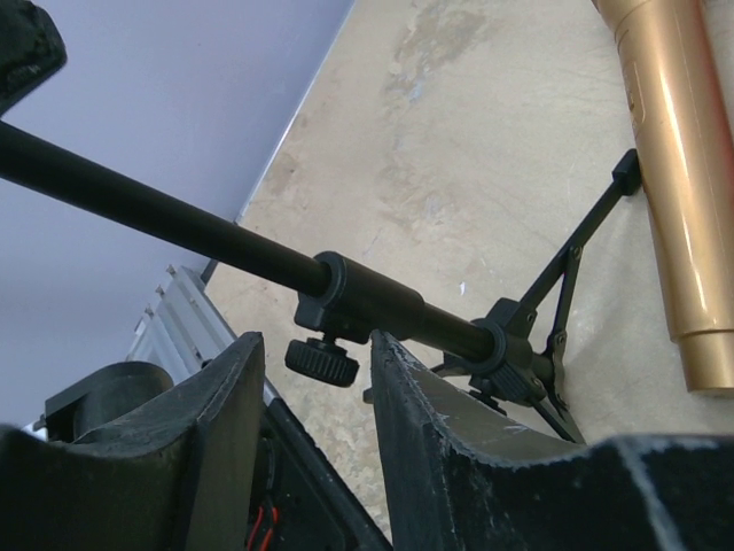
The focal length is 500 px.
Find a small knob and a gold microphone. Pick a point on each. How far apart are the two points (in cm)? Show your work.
Small knob: pixel (318, 361), depth ≈ 14.6 cm
Gold microphone: pixel (712, 287), depth ≈ 18.1 cm
Offset in the image plane ≈ 14.7 cm
Depth offset = 18.1 - 14.6 = 3.5 cm
Total distance = √(offset in the image plane² + depth offset²) = √(14.7² + 3.5²) = 15.1 cm
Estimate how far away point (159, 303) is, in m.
0.598
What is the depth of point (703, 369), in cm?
17.9
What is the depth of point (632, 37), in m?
0.227
